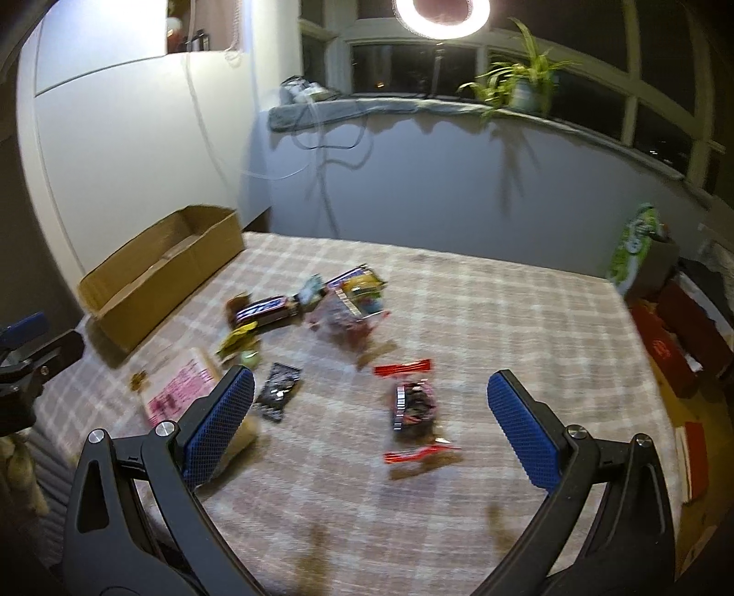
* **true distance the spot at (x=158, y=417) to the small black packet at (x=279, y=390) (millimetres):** 109
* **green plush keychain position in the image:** Green plush keychain not visible
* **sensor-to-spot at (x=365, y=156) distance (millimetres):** 700
